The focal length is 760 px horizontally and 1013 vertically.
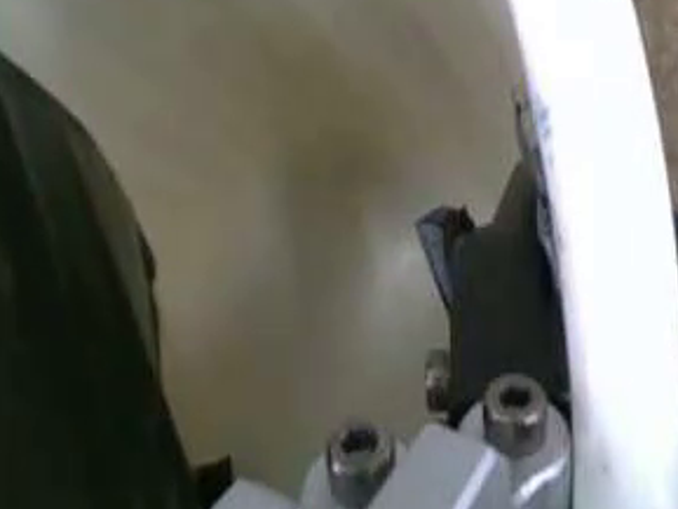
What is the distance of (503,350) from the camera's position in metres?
0.10

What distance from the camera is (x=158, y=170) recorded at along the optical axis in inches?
10.19

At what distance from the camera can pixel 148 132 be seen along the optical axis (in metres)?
0.25

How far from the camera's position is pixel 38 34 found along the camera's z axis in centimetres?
23.2

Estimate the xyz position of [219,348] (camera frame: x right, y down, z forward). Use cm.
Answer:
(-3.9, 2.3, 27.0)

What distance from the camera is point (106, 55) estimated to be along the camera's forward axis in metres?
0.24

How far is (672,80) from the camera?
0.32 meters

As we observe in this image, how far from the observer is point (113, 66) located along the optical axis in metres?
0.24

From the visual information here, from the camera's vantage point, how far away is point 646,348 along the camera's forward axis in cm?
8.4

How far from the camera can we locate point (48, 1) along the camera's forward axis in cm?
22.6
